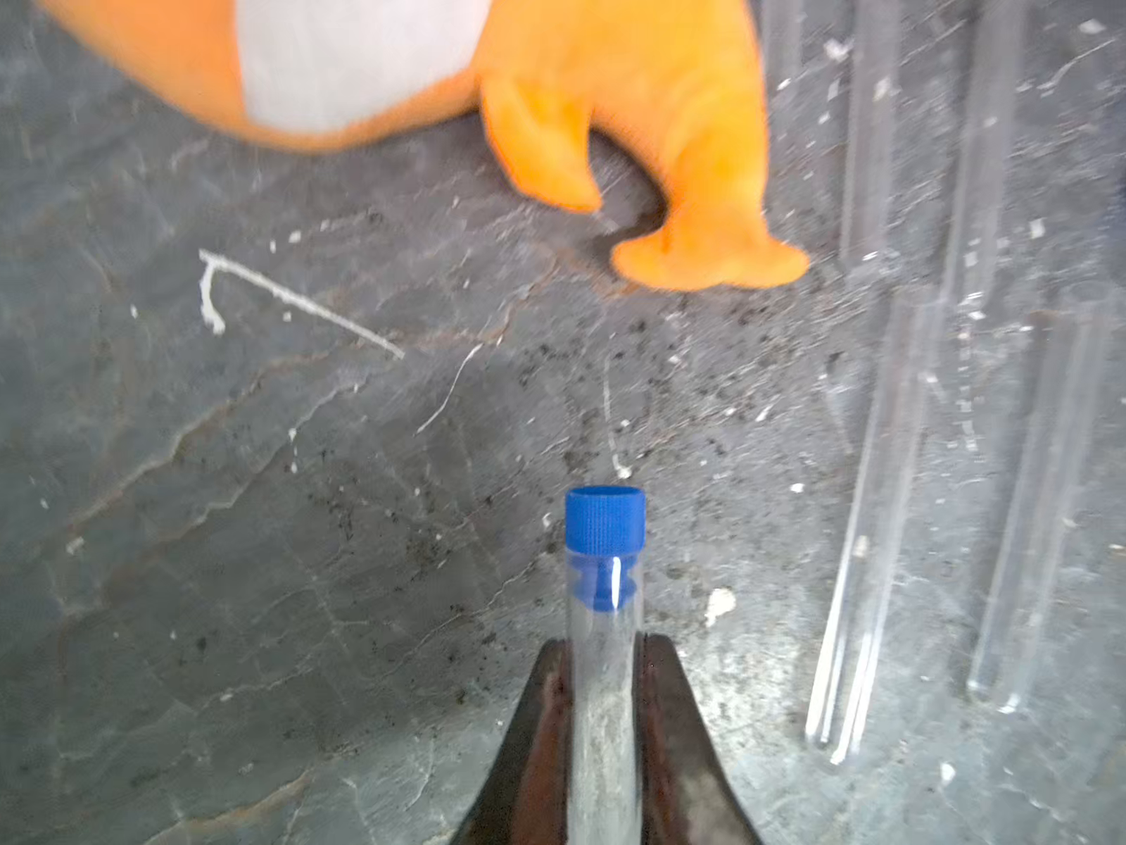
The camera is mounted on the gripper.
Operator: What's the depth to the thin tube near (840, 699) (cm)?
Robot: 15.4 cm
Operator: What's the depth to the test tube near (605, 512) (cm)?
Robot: 8.9 cm
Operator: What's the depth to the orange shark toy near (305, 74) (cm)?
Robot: 10.5 cm
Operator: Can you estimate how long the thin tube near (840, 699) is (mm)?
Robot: 153 mm
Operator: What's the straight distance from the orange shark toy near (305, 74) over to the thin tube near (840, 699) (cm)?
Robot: 21.9 cm
